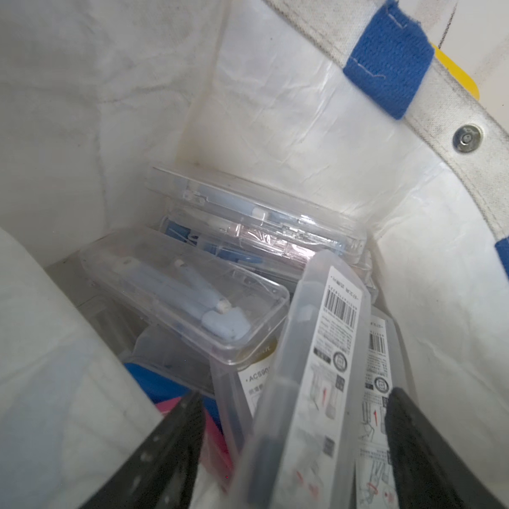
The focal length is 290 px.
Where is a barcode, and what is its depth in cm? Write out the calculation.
Location: (338, 304)
Opposite edges: (326, 296), (354, 319)
Size in the image = sqrt((354 - 326)^2 + (319 - 296)^2) = 36 px
Actual size: about 1.9 cm
Distance from the camera = focal length * actual size / size in the image = 290 * 1.9 / 36 = 15.3 cm
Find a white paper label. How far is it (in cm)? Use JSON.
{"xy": [374, 469], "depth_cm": 12.9}
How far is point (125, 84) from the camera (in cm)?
11.8
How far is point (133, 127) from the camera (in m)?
0.134
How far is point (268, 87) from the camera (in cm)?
14.6
